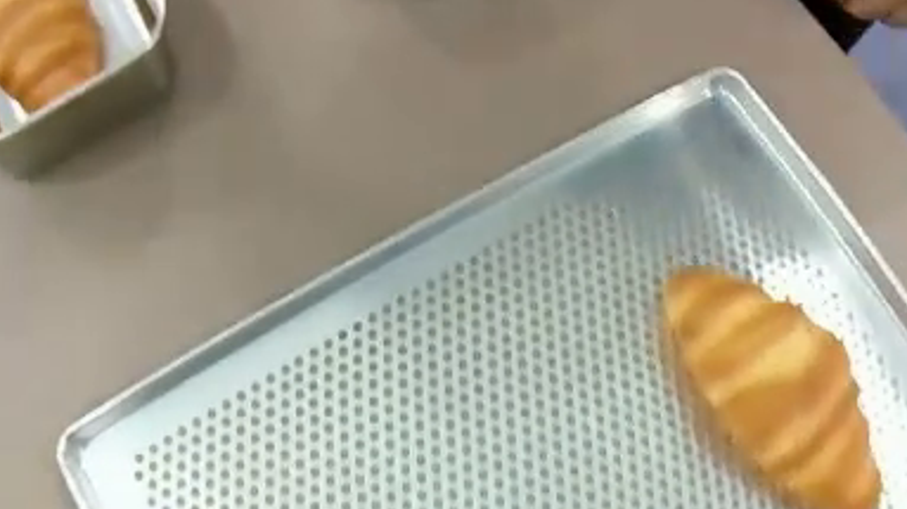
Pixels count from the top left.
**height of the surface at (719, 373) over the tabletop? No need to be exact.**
3 cm

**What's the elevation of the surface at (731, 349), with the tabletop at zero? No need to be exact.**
4 cm

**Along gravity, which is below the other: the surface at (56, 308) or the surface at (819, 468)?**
the surface at (56, 308)

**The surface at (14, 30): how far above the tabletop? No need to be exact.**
4 cm

